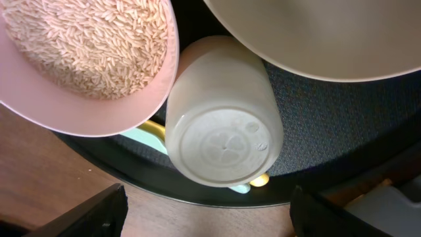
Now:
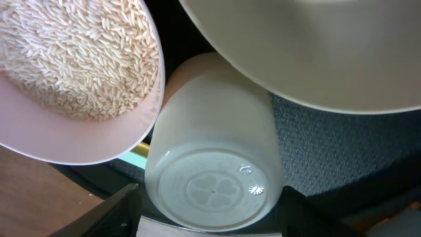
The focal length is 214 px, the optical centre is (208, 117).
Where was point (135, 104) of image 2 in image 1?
[145, 83]
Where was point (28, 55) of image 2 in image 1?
[48, 36]
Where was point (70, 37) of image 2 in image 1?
[87, 19]
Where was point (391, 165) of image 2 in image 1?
[375, 137]
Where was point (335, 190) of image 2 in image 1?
[327, 163]
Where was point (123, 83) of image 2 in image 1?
[134, 62]
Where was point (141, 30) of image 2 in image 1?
[152, 12]
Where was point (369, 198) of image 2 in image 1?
[356, 168]
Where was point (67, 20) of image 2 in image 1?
[85, 3]
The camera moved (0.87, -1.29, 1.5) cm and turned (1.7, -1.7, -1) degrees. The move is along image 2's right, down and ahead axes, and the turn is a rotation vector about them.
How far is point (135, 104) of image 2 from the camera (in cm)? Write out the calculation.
Match in image 1: (145, 83)
Lens distortion: small
Corrected for the turn = (145, 83) rotated by (-1.7, 1.7, 1) degrees = (153, 89)
Shift in x = 153 - 135 = 18 px
Pixels from centre = 153 - 208 = -55 px
Depth = (focal length · move right - pixels from centre · move ahead) / shift = (214 · 0.87 - (-55) · 1.5) / 18 = (186.18 - (-82.5)) / 18 = 268.68 / 18 = 14.9 cm
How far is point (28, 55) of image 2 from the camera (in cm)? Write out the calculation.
Match in image 1: (48, 36)
Lens distortion: small
Corrected for the turn = (48, 36) rotated by (-1.7, 1.7, 1) degrees = (61, 42)
Shift in x = 61 - 28 = 33 px
Pixels from centre = 61 - 208 = -147 px
Depth = (focal length · move right - pixels from centre · move ahead) / shift = (214 · 0.87 - (-147) · 1.5) / 33 = (186.18 - (-220.5)) / 33 = 406.68 / 33 = 12.3 cm
